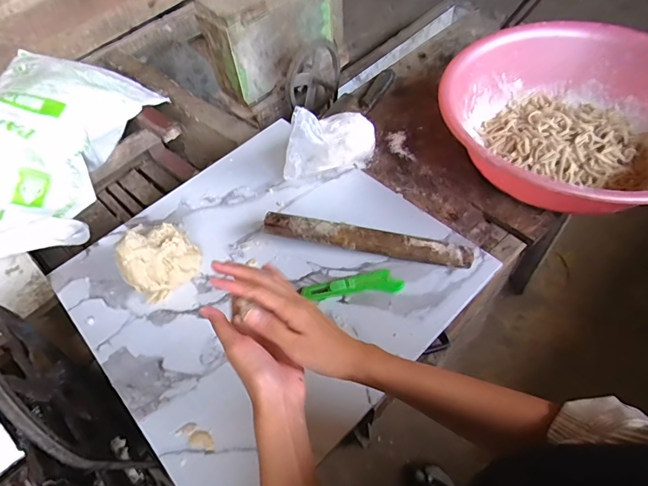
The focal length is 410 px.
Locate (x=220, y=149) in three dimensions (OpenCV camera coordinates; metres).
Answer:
(-0.306, -0.277, 1.225)

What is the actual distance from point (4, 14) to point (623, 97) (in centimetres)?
165.0

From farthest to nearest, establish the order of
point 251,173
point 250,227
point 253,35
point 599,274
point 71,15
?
point 599,274 → point 71,15 → point 253,35 → point 251,173 → point 250,227

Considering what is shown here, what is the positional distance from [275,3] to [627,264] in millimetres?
1456

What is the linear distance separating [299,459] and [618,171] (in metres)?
0.650

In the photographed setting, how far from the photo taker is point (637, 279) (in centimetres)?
149.2

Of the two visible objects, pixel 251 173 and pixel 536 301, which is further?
pixel 536 301

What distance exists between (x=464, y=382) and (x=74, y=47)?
1.649 meters

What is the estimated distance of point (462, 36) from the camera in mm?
945

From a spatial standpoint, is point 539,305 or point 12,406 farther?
point 539,305

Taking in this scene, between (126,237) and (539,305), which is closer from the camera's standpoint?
(126,237)

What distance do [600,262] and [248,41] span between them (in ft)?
4.634

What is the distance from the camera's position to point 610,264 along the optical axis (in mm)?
1508

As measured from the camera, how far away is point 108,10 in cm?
146.6

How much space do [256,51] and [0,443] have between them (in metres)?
0.939

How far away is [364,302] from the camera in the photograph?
574 millimetres

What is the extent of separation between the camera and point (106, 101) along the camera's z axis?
3.387ft

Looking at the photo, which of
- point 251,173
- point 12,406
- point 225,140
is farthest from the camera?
point 225,140

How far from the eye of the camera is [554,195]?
1.792ft

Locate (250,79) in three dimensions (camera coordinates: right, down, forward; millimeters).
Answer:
(-194, -431, 1089)

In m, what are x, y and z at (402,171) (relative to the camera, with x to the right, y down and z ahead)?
(0.136, -0.124, 0.723)

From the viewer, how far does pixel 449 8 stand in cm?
218.9

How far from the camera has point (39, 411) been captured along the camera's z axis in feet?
1.694
